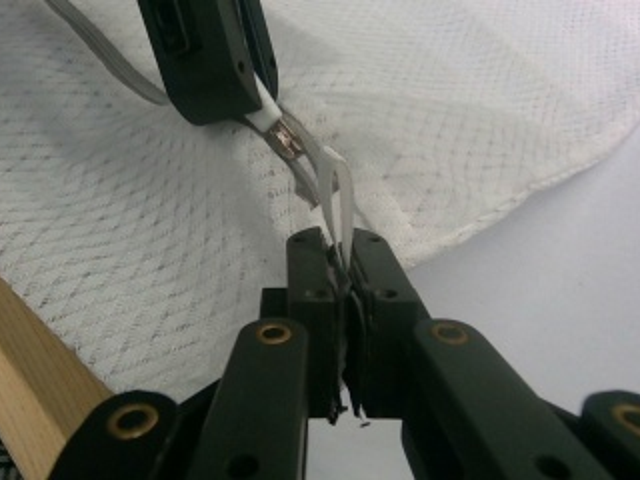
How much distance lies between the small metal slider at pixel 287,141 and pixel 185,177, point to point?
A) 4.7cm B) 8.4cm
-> A) 4.7cm
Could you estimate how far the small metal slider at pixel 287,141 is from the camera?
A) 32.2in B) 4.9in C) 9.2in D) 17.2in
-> B) 4.9in
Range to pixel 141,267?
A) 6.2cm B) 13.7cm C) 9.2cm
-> B) 13.7cm
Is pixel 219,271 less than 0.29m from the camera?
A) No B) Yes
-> B) Yes
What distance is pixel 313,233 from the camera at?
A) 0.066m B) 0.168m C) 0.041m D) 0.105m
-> D) 0.105m
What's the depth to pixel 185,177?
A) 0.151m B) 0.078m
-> A) 0.151m
